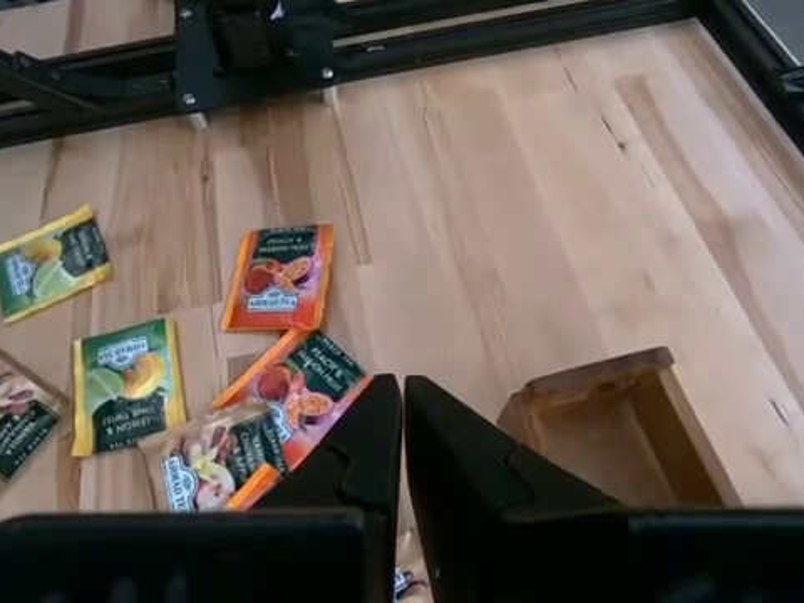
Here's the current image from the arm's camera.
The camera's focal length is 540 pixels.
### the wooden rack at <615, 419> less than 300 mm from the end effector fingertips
Yes.

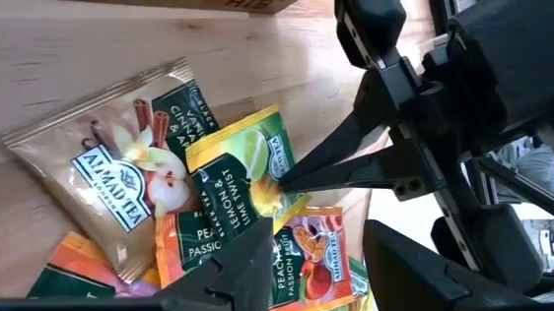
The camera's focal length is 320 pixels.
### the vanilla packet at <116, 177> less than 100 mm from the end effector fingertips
Yes.

